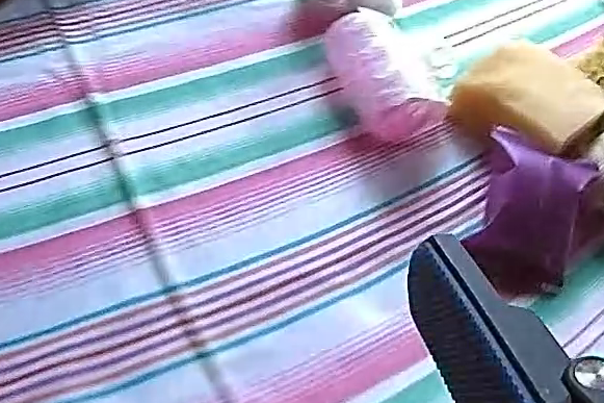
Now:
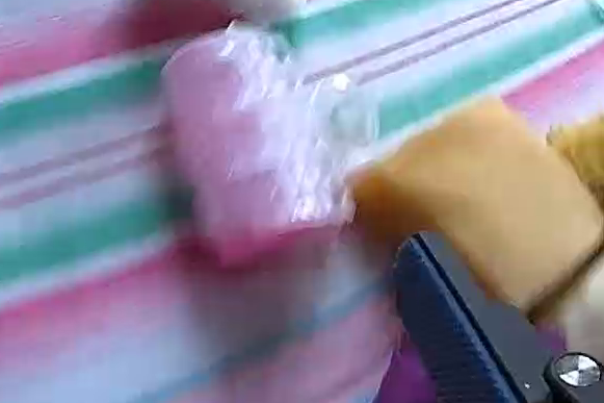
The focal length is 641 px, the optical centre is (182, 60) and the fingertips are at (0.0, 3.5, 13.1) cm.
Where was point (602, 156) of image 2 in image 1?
[601, 63]
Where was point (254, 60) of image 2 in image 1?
[379, 26]
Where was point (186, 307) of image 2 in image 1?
[359, 172]
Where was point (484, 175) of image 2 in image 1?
[527, 76]
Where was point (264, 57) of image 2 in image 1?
[385, 24]
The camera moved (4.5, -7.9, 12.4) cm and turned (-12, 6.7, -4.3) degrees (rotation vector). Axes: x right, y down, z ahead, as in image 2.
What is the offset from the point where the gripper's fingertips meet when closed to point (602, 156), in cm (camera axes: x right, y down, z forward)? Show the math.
In image 1: (601, 63)
Lens distortion: large, but it mostly cancels out here
Corrected for the turn = (601, 63) rotated by (12, -6.7, 4.3) degrees = (510, -41)
Shift in y = -41 - 156 = -197 px
Pixels from centre = -41 - 60 = -101 px
Depth = (focal length * move down - pixels from centre * move ahead) / shift = (641 * (-7.9) - (-101) * 12.4) / (-197) = (-5063.9 - (-1252.4)) / (-197) = -3811.5 / (-197) = 19.3 cm
Right of the camera: about 15.1 cm
Down from the camera: about 3.5 cm
From the fingertips = (right, down, depth) - fingertips = (15.1, 3.5, 19.3) - (0.0, 3.5, 13.1) = (15.1, 0.0, 6.2) cm
Between the fingers? no
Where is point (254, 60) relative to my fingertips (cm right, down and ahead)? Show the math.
In image 1: (379, 26)
Lens distortion: small
Corrected for the turn = (379, 26) rotated by (12, -6.7, 4.3) degrees = (311, -97)
Shift in y = -97 - 60 = -157 px
Pixels from centre = -97 - 60 = -157 px
Depth = (focal length * move down - pixels from centre * move ahead) / shift = (641 * (-7.9) - (-157) * 12.4) / (-157) = (-5063.9 - (-1946.8)) / (-157) = -3117.1 / (-157) = 19.9 cm
Right of the camera = (x - centre x) * depth / focal length = (254 - 182) * 19.9 / 641 = 2.2 cm
Down from the camera = (y - centre y) * depth / focal length = (60 - 60) * 19.9 / 641 = 0.0 cm
From the fingertips = (right, down, depth) - fingertips = (2.2, 0.0, 19.9) - (0.0, 3.5, 13.1) = (2.2, -3.5, 6.8) cm
Between the fingers? no
